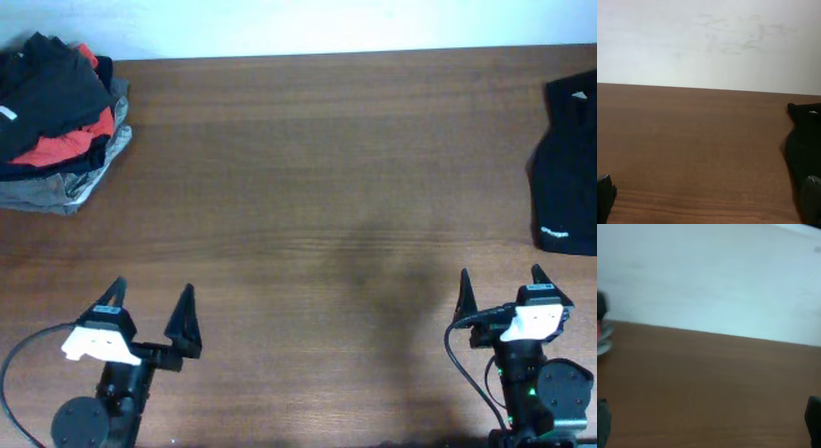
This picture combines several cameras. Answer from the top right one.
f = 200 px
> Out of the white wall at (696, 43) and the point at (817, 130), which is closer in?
point at (817, 130)
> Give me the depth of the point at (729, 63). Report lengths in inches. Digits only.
23.3
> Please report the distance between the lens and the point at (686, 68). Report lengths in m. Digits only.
0.599
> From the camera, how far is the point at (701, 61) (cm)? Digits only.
58.8
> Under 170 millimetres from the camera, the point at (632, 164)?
no
